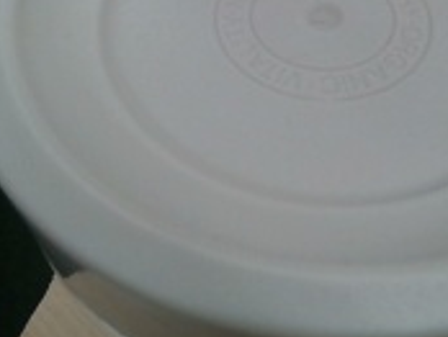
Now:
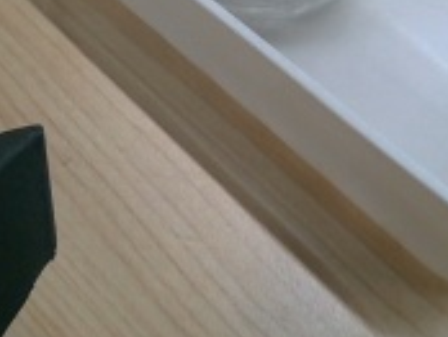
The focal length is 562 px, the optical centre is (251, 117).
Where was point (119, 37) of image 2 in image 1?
hidden
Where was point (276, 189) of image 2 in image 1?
hidden
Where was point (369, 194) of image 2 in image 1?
hidden
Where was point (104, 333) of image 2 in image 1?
out of view
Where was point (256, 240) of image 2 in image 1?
out of view
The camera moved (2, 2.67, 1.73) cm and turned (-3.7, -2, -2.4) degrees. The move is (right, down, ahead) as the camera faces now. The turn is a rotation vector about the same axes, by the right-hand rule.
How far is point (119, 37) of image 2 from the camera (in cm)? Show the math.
Match in image 1: hidden, so can't triangulate
Estimated depth ≈ 20.7 cm
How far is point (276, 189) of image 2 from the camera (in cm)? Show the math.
Match in image 1: hidden, so can't triangulate
Estimated depth ≈ 17.4 cm
